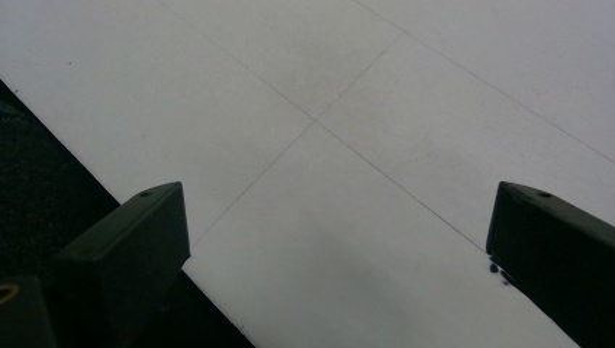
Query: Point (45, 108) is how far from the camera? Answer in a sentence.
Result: The distance from the camera to point (45, 108) comes out to 19.2cm.
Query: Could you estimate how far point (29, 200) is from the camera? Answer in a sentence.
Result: Point (29, 200) is at a depth of 16.9cm.
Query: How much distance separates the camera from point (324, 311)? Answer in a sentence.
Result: The distance from the camera to point (324, 311) comes out to 15.2cm.
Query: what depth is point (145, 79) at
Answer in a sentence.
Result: Point (145, 79) is at a depth of 20.0cm.
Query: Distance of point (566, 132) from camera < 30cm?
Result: yes
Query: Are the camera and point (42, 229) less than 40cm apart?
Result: yes
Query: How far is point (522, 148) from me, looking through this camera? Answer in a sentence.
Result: The distance between the lens and point (522, 148) is 18.2cm.
